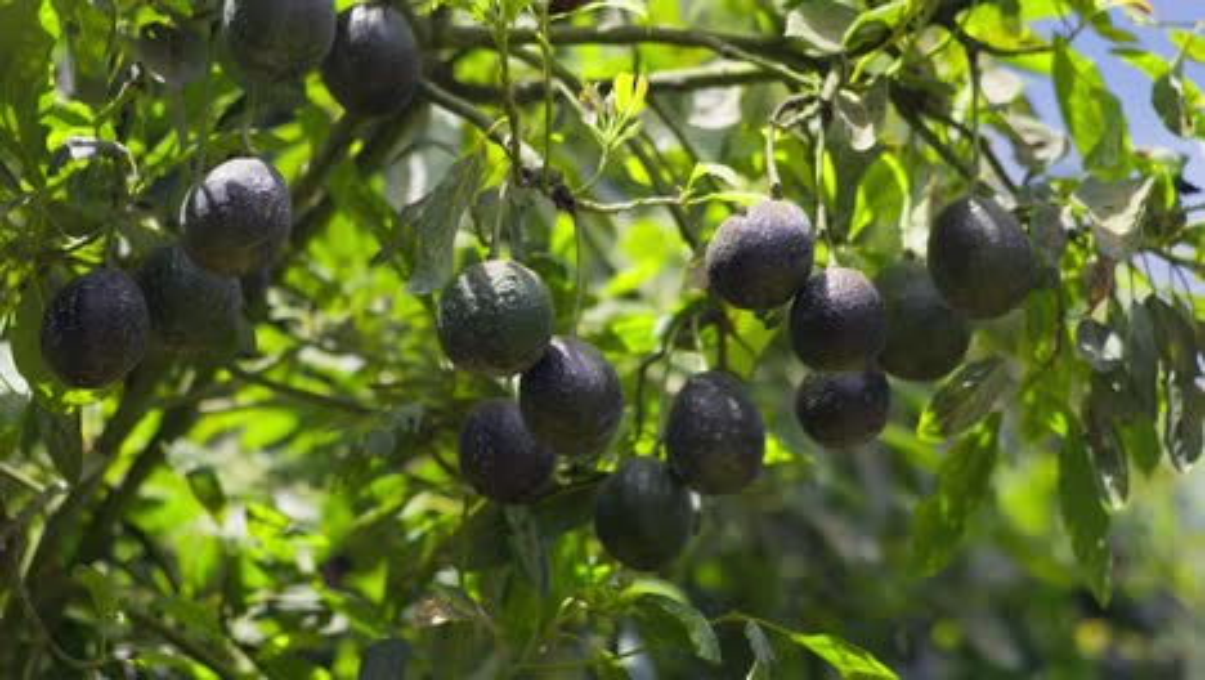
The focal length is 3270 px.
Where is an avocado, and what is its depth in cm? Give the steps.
Pixel: (714, 434)
Endpoints: (706, 372), (722, 493)
Apparent span = √((722 - 706)² + (493 - 372)²) = 122 px
True span ≈ 8.7 cm
Depth = focal length × true span / apparent span = 3270 × 8.7 / 122 = 233.2 cm
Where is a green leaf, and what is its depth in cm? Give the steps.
Pixel: (1085, 513)
Endpoints: (1067, 423), (1103, 604)
Apparent span = √((1103 - 1067)² + (604 - 423)²) = 185 px
True span ≈ 15.0 cm
Depth = focal length × true span / apparent span = 3270 × 15.0 / 185 = 265.1 cm
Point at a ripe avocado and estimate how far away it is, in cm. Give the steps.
Pixel: (96, 328)
Endpoints: (65, 382), (127, 276)
Apparent span = √((127 - 65)² + (382 - 276)²) = 123 px
True span ≈ 8.2 cm
Depth = focal length × true span / apparent span = 3270 × 8.2 / 123 = 218.0 cm
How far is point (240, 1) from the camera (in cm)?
219.8
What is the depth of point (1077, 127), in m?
2.646
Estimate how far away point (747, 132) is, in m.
2.755
